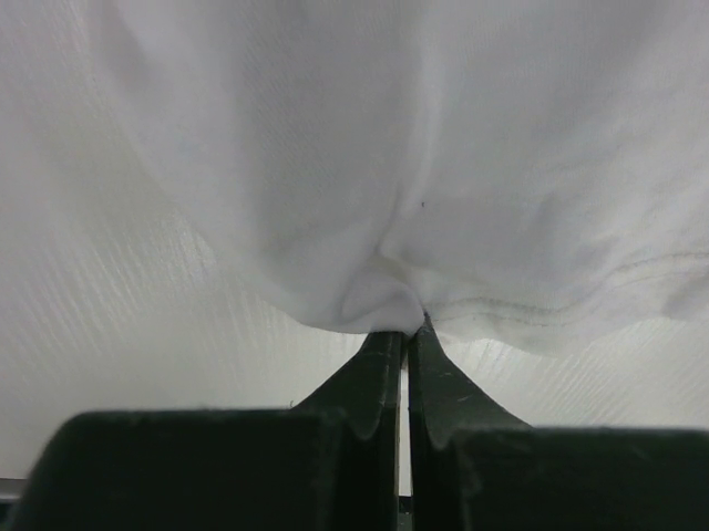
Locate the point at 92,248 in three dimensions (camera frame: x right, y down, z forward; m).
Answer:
(-0.069, -0.005, 0.135)

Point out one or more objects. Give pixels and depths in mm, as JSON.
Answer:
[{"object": "white cloth", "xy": [502, 166], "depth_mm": 108}]

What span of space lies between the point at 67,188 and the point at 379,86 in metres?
0.078

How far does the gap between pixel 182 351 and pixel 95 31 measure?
106 mm

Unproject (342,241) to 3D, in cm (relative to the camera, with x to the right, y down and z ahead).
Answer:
(-0.3, -0.6, 12.7)

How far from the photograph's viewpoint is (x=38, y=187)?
0.121m

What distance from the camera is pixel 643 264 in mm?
124

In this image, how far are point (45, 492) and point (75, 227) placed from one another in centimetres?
11.2

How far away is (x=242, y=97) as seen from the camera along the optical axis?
0.339 ft

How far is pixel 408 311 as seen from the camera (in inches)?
5.37

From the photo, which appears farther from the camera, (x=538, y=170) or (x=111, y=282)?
(x=111, y=282)

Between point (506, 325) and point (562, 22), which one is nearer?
point (562, 22)

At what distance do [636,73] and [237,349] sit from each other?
0.458ft

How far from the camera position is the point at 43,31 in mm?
93

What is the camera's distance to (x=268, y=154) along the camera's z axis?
11.2 cm

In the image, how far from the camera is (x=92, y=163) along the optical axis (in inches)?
4.49

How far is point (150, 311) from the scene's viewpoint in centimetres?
15.4
